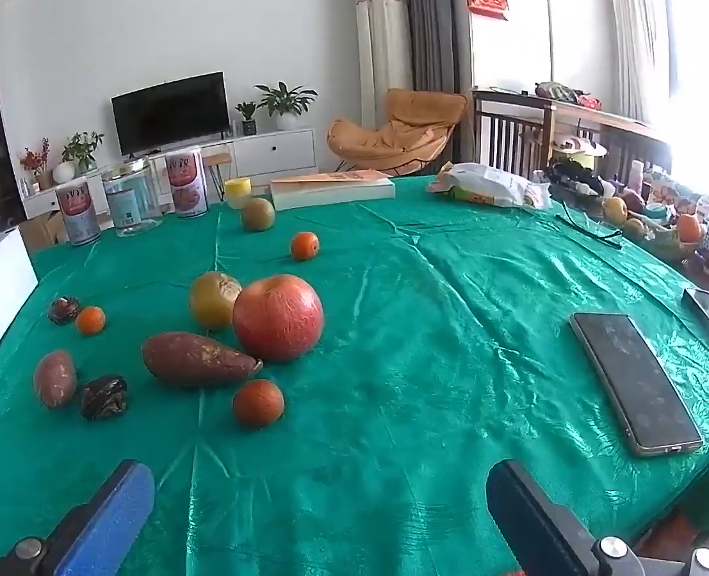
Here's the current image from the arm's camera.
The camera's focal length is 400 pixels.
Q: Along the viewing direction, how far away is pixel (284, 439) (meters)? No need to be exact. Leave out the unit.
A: 0.23
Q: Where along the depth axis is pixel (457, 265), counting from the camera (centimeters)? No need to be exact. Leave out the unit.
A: 43
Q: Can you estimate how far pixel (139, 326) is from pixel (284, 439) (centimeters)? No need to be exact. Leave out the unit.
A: 21
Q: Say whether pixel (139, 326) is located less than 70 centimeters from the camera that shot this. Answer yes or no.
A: Yes.
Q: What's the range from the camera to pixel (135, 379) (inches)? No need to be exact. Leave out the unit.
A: 11
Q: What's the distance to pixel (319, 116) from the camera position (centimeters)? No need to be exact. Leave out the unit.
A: 289
